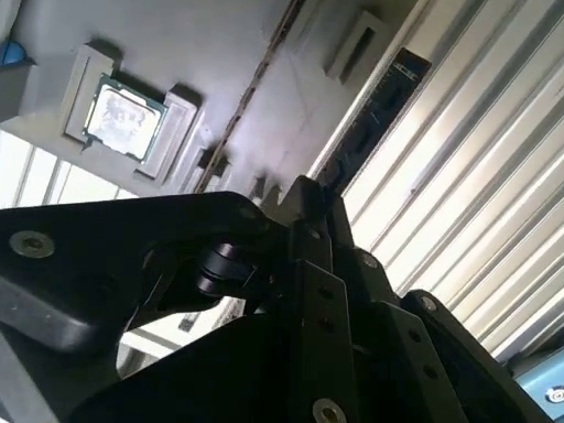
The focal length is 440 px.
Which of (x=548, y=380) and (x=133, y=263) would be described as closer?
(x=133, y=263)

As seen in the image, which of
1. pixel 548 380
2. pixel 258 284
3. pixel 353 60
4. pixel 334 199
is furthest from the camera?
pixel 548 380

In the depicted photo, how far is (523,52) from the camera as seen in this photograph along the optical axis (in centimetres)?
23.0

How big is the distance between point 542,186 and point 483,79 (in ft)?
0.267

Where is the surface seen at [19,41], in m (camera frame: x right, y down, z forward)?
(-0.137, -0.089, 0.232)

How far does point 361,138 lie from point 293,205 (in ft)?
0.099

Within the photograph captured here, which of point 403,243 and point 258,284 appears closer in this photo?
point 258,284

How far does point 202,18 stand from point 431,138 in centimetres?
14.3

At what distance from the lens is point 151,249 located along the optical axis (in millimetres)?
87

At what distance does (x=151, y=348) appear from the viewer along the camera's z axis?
33.7 centimetres

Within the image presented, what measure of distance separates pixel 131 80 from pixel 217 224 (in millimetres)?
169

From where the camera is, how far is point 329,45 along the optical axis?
0.226 m

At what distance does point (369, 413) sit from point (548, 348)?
320mm

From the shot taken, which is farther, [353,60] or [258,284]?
[353,60]

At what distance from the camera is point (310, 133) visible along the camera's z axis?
24.8cm

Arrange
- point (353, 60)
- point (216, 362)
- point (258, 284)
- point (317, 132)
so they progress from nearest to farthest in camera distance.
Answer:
point (216, 362)
point (258, 284)
point (353, 60)
point (317, 132)

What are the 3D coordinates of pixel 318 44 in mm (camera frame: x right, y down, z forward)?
(19, -86, 226)

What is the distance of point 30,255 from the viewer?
0.072m

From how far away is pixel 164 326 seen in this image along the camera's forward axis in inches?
12.99

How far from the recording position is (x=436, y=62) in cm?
23.5

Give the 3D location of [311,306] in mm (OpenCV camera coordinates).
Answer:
(6, 18, 83)

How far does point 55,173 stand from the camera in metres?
0.275

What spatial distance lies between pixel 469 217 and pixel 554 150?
0.205ft
